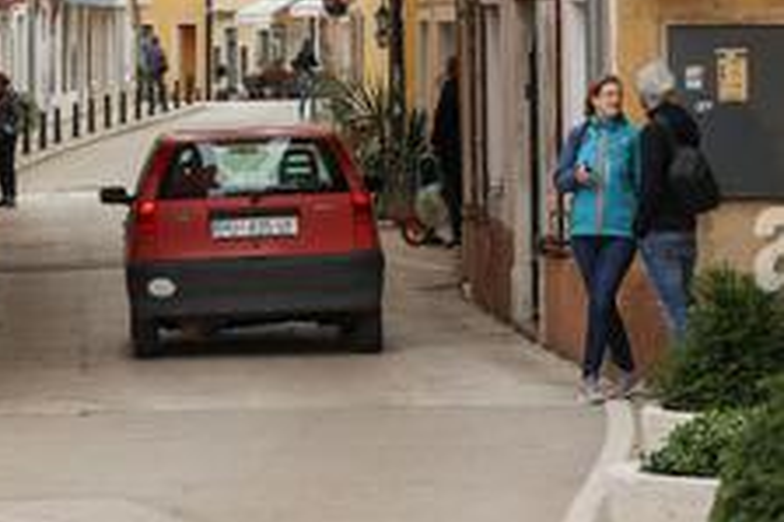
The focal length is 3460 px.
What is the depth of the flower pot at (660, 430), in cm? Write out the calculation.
Opposite edges: (643, 457), (689, 412)
True span ≈ 23.3 cm
Apparent span = sqrt((689 - 643)^2 + (457 - 412)^2) = 64 px
Distance from the camera = focal length * true span / apparent span = 3460 * 23.3 / 64 = 1259.7 cm
